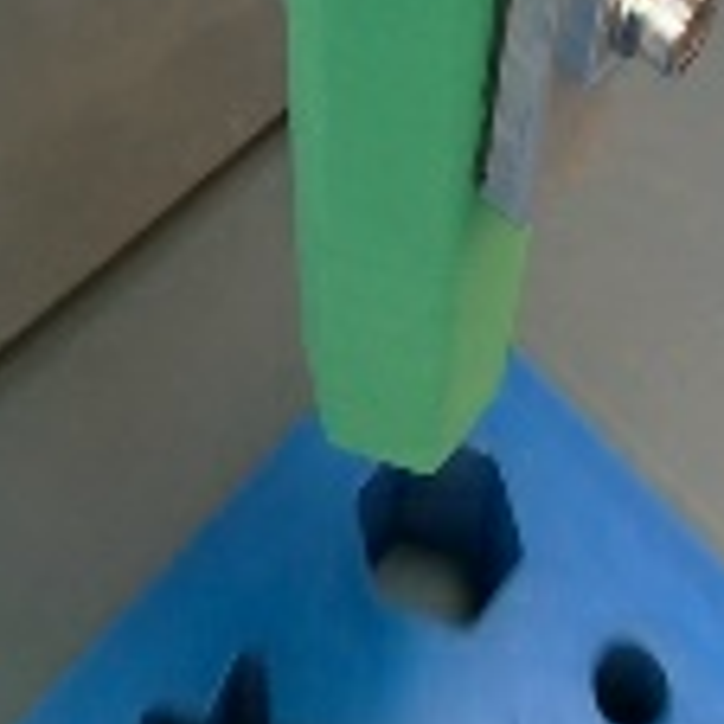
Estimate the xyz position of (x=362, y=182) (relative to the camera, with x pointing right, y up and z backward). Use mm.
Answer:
(0, 21, -153)

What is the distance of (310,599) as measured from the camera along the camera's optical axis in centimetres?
25.1

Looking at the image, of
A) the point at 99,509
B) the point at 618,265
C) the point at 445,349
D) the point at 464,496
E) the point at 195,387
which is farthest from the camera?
the point at 618,265

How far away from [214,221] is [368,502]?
125mm

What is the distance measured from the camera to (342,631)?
0.247 m

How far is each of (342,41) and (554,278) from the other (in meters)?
0.235

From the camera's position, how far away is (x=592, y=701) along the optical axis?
24.3cm

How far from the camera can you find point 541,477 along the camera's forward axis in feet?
0.878

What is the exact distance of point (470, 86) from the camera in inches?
5.38

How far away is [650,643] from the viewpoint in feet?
0.818

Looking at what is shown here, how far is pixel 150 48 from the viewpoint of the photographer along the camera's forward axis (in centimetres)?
34.6

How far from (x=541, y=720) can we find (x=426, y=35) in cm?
14.8

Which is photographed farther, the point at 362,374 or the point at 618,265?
the point at 618,265

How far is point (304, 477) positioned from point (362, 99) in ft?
0.440

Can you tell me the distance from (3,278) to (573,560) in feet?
0.629

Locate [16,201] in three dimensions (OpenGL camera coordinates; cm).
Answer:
(-11.3, 3.9, -32.5)

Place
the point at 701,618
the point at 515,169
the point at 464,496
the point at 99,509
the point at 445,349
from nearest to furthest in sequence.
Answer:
the point at 515,169, the point at 445,349, the point at 701,618, the point at 464,496, the point at 99,509

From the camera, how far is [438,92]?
0.138 metres

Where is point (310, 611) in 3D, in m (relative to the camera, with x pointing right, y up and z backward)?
(-0.012, -0.045, -0.249)

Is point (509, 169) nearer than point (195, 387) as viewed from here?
Yes

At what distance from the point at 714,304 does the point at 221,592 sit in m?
0.202

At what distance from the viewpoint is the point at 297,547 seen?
0.257 meters

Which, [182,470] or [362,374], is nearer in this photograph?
[362,374]
